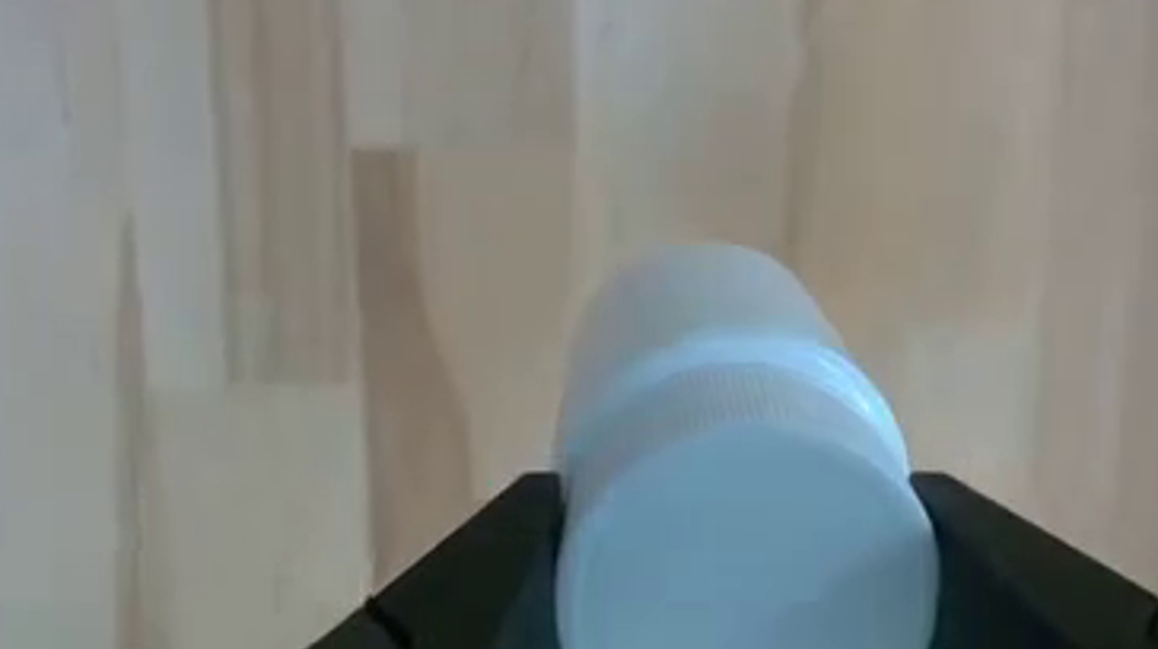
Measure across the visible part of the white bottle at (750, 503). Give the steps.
True size ≈ 3.1 cm
Endpoints: (568, 507), (918, 501)
Size in the image = sqrt((918 - 568)^2 + (507 - 501)^2) = 350 px
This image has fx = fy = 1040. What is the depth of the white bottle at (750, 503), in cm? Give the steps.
Distance = focal length * true size / size in the image = 1040 * 3.1 / 350 = 9.2 cm
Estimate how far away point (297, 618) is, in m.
0.216
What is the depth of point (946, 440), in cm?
20.6
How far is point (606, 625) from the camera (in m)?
0.092
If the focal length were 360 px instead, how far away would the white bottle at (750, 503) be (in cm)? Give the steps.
Distance = focal length * true size / size in the image = 360 * 3.1 / 350 = 3.2 cm
